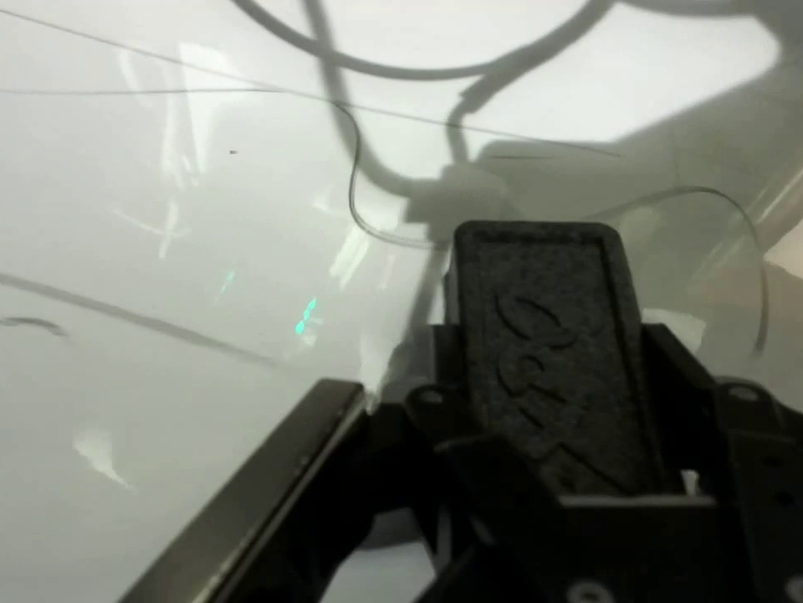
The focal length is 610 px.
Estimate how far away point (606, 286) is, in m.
0.166
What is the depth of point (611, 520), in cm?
9.2
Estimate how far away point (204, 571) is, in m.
0.079
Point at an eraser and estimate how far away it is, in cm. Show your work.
Position in the image: (547, 335)
Edges: (466, 383), (639, 340)
Apparent size = sqrt((639 - 466)**2 + (383 - 340)**2) = 178 px
Physical size ~ 4.6 cm
Distance = focal length * physical size / apparent size = 610 * 4.6 / 178 = 15.8 cm
